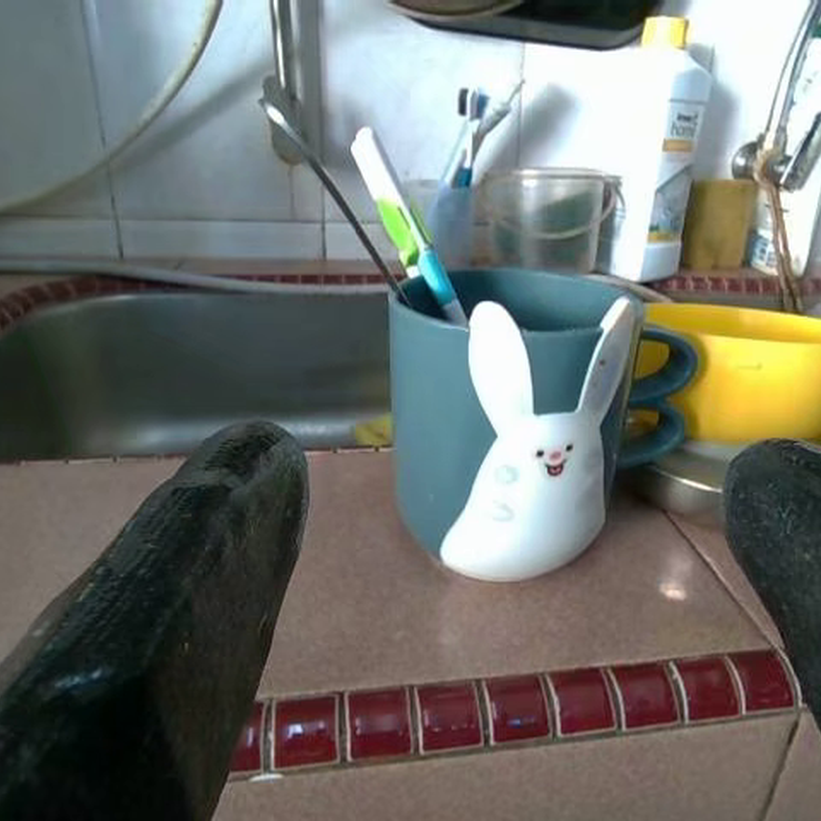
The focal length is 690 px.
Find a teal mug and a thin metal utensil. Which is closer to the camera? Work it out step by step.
Teal mug: pixel (512, 402), depth ≈ 19.7 cm
Thin metal utensil: pixel (269, 106), depth ≈ 55.1 cm
Compare the depths: 19.7 < 55.1
Closer to the camera: teal mug
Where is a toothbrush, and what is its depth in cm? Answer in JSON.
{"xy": [406, 230], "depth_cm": 23.6}
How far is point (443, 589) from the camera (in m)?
0.236
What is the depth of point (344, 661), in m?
0.205
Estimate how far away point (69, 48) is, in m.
0.574
